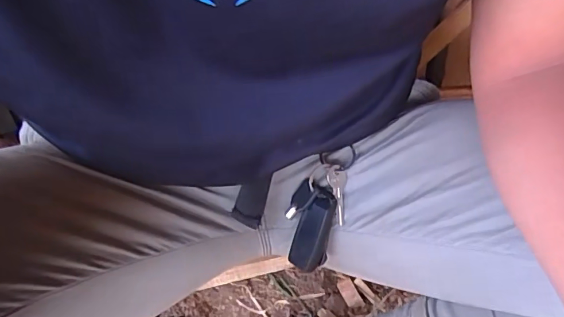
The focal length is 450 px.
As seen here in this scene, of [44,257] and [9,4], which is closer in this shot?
[9,4]

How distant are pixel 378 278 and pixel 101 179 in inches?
10.05

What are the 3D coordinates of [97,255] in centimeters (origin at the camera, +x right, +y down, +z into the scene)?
(-14.1, 7.5, 33.8)

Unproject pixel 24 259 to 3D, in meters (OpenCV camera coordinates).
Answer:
(-0.176, 0.069, 0.300)

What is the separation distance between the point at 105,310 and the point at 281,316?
12.38 inches

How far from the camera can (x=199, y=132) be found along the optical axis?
27.3 cm

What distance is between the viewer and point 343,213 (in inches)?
15.22

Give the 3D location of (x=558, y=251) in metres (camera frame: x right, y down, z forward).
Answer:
(0.143, 0.049, 0.232)

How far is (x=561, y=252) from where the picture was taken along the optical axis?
0.231 m

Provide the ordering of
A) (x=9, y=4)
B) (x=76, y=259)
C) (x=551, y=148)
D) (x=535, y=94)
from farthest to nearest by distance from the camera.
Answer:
(x=76, y=259) > (x=535, y=94) > (x=551, y=148) > (x=9, y=4)

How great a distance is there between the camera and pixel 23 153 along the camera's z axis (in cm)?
36.0

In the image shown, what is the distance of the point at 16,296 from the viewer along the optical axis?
0.285m

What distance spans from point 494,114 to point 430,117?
0.091 meters

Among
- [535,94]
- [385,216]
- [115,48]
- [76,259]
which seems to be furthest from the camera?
[385,216]

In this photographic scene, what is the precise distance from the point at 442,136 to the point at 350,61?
0.130 meters

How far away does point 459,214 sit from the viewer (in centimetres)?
33.8

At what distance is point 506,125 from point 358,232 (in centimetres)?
14.8

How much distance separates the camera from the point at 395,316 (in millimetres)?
446

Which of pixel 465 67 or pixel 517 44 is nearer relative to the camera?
pixel 517 44

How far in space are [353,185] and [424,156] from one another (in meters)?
0.063

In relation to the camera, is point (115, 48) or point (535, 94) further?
point (535, 94)

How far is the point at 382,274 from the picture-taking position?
0.398 m

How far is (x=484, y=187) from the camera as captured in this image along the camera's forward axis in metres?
0.335
